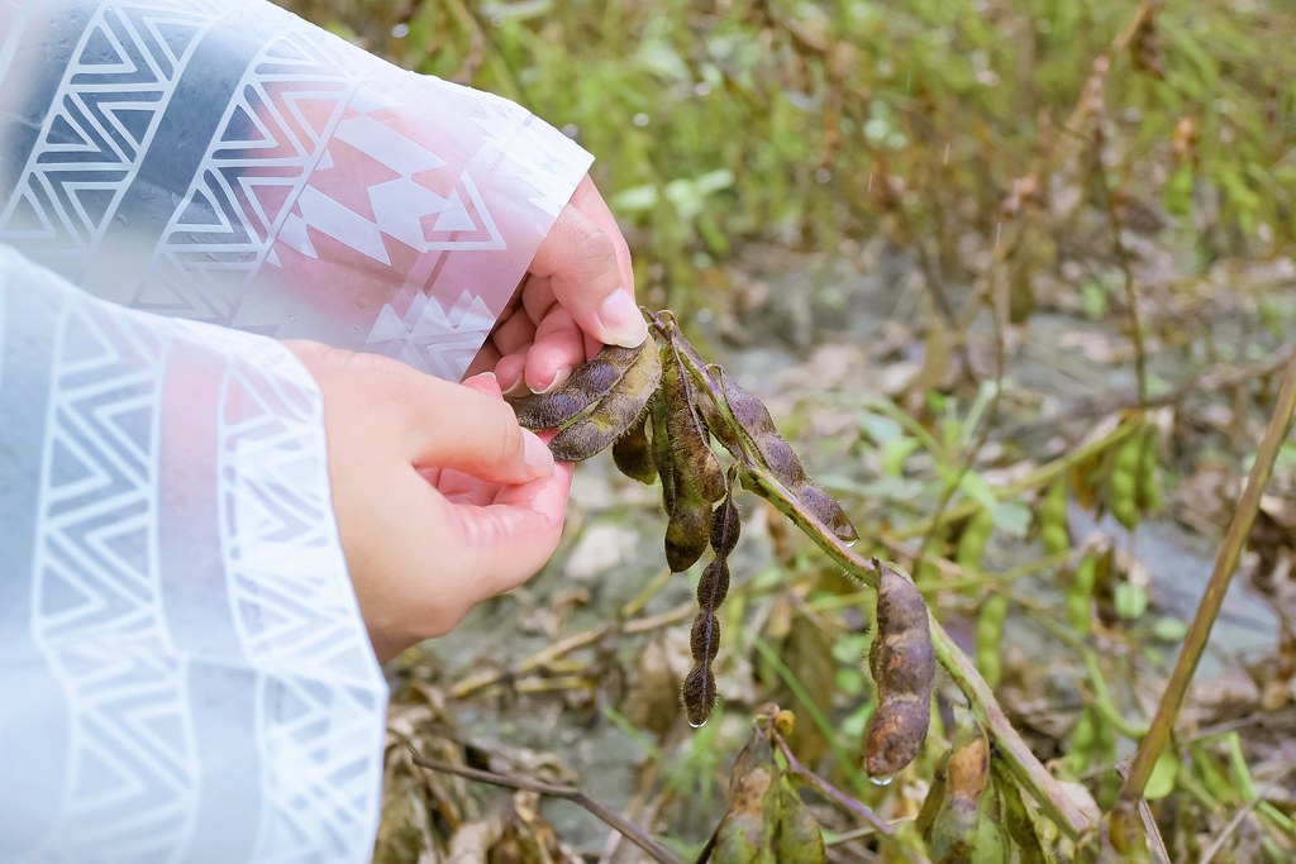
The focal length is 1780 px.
What is the length of the dried soybean pod @ <685, 482> at its widest or tallest, whichever is longer? [inches] Leave out the unit.
Answer:
2.2
what depth is the dried soybean pod @ <685, 482> at
[inches] Leave out the unit.
Answer:
17.7
In three-dimensional space, how far apart are the dried soybean pod @ <685, 482> and the soybean plant stem @ <867, 577>? [inches] Leave out the unit.
Answer:
2.1
